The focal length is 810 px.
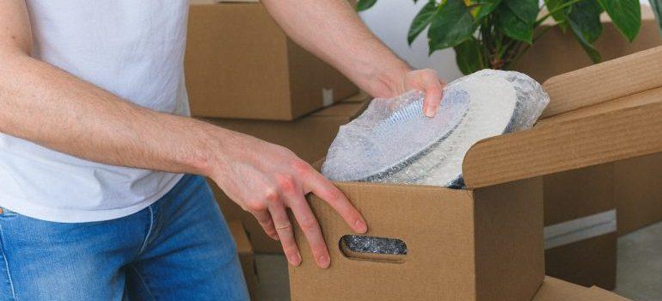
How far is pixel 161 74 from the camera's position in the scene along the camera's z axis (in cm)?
111

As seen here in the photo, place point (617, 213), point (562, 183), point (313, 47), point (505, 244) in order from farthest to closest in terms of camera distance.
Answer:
point (617, 213), point (562, 183), point (313, 47), point (505, 244)

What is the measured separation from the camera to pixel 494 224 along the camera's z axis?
80 centimetres

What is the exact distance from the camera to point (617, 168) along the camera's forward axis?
2438 millimetres

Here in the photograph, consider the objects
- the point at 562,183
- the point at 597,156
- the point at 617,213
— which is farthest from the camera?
the point at 617,213

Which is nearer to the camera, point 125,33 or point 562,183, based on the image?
point 125,33

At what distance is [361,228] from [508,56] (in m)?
1.45

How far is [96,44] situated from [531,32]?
1.14 m

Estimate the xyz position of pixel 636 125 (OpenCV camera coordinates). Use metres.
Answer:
(0.25, -0.02, 0.67)

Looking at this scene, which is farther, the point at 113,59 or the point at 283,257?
the point at 283,257

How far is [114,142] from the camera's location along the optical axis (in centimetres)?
85

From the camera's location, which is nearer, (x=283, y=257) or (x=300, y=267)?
(x=300, y=267)

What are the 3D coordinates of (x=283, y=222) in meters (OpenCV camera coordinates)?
(-0.05, 0.07, 0.83)

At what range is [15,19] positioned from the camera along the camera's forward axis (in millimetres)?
903

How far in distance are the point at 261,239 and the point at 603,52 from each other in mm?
1208

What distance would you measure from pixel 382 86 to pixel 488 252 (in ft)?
1.37

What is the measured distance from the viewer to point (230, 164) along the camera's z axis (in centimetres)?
85

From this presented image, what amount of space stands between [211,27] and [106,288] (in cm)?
129

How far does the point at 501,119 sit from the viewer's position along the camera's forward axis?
32.0 inches

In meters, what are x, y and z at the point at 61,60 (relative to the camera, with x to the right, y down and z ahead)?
(-0.34, -0.11, 1.03)

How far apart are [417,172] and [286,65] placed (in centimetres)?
142

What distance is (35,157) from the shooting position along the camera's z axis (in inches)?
40.4

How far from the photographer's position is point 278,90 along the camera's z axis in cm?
226
